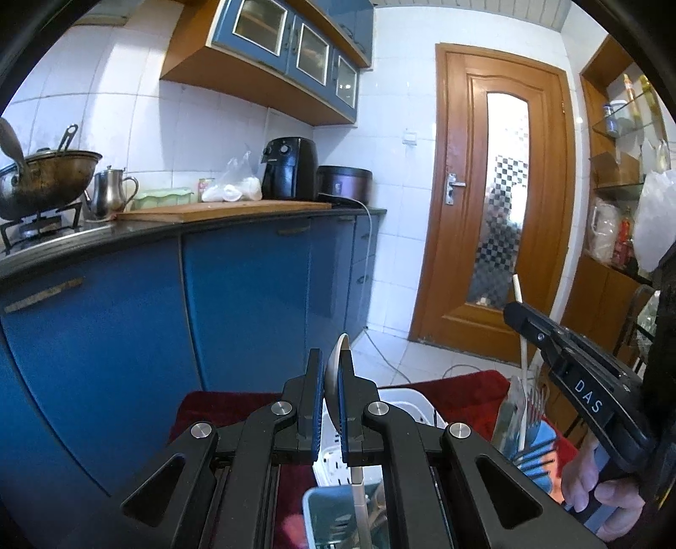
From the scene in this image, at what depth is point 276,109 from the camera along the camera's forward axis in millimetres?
1131

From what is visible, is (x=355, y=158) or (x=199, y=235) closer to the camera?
(x=199, y=235)

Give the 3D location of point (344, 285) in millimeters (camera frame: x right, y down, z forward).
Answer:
(55, -17, 1203)

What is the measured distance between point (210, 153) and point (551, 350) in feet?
3.91

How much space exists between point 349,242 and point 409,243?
0.49 meters

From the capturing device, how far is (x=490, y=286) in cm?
132.4

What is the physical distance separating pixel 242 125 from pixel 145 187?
0.56 metres

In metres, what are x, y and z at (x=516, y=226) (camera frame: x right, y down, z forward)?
(1.014, -0.350, 1.154)

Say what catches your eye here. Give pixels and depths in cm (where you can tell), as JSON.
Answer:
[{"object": "light blue bin", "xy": [325, 507], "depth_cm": 11.1}, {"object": "red cloth", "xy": [465, 393], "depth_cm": 37.5}, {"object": "wooden door", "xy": [503, 203], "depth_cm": 115.2}, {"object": "pale spoon", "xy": [336, 368]}, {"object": "blue holder", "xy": [535, 456]}]

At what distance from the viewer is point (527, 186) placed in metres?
1.05

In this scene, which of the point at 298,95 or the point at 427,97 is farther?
the point at 427,97

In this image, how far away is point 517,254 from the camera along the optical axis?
1.19m

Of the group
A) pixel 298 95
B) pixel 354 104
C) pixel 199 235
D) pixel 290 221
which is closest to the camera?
pixel 199 235

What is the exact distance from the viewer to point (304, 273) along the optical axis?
2.820 ft

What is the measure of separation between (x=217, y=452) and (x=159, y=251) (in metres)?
0.44

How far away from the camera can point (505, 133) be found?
3.329 feet

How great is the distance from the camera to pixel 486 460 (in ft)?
0.17

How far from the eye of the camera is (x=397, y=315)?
1623 mm
